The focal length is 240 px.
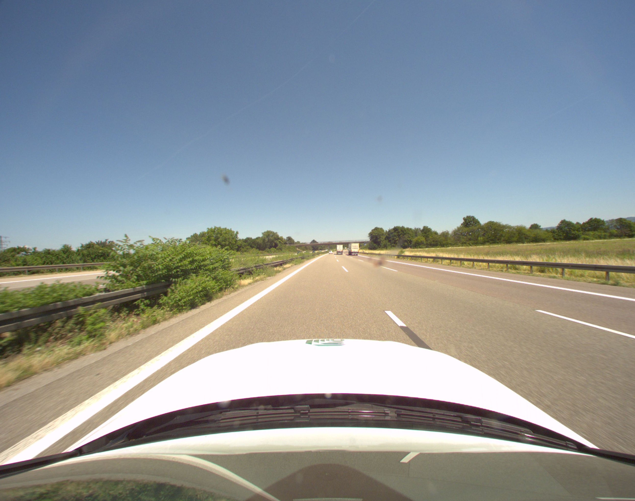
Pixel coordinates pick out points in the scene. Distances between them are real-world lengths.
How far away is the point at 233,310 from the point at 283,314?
4.77ft

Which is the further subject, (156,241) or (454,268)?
(454,268)

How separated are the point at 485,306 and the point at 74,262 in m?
34.6

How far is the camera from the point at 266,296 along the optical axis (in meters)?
8.29

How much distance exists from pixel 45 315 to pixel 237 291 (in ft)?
18.9

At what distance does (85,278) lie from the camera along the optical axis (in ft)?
53.2

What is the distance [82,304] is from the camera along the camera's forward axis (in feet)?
15.4

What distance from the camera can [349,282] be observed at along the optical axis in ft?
38.5

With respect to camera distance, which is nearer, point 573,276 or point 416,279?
point 416,279

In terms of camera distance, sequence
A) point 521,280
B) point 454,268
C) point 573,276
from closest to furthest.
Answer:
1. point 521,280
2. point 573,276
3. point 454,268

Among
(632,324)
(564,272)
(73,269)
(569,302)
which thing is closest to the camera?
(632,324)

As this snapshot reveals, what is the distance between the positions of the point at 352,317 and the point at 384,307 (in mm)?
1329

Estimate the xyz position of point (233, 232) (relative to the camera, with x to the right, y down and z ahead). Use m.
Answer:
(-23.41, -4.40, 62.94)

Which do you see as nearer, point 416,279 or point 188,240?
point 188,240

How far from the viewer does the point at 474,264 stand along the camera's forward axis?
77.7 feet

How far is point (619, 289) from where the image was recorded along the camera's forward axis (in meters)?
9.00

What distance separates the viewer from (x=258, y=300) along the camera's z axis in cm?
773

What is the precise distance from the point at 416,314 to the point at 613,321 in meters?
3.95

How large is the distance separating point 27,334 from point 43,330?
0.75 feet

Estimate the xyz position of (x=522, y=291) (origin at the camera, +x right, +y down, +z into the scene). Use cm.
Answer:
(729, 153, 863)

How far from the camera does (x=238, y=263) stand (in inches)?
536

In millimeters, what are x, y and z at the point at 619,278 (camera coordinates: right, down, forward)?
(14945, 1457, 11943)

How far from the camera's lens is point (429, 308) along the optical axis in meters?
6.28
